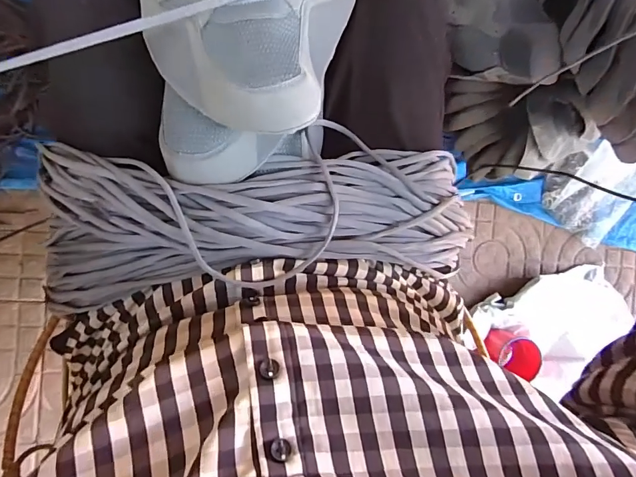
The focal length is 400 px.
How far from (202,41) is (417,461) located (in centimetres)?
29.0

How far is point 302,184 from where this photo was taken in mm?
320

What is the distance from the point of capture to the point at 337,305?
298 millimetres

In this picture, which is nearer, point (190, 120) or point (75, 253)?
point (190, 120)

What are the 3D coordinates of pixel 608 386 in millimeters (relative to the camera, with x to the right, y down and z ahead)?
(213, 109, 295)

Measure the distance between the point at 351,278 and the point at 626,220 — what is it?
34.08 inches

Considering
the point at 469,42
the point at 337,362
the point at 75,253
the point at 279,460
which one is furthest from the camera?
the point at 469,42

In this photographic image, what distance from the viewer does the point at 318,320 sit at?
0.28 m

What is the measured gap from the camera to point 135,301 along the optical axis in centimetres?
34.0

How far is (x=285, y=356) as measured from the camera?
0.23 meters

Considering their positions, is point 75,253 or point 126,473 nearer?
point 126,473

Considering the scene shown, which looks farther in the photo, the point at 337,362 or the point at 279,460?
the point at 337,362

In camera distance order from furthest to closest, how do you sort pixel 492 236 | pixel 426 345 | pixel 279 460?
pixel 492 236
pixel 426 345
pixel 279 460

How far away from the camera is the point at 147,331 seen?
303 millimetres

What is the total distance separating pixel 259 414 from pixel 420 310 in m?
0.17

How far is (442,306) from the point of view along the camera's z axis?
39.3 cm

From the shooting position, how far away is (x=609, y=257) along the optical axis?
35.31 inches

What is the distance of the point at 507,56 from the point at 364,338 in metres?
0.52

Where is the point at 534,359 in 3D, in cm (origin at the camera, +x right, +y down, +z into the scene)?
(42.8, 23.9, 79.5)

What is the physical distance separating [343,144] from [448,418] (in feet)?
0.86

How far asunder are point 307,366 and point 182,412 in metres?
0.07

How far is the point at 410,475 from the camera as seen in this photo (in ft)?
0.69

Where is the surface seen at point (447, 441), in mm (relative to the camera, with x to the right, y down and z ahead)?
(69, 108, 215)
